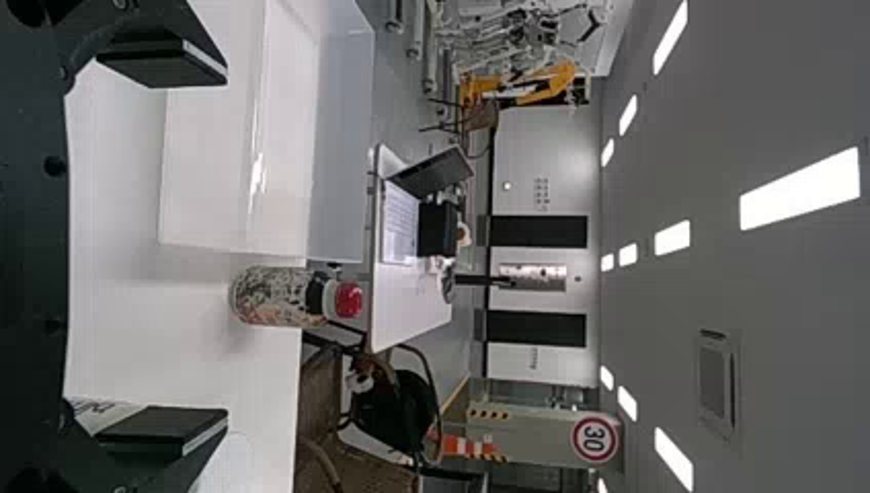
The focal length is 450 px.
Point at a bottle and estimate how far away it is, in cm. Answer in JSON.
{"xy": [282, 296], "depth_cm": 45.6}
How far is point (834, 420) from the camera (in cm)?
228.5
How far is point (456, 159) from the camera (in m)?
1.301
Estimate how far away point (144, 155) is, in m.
0.365
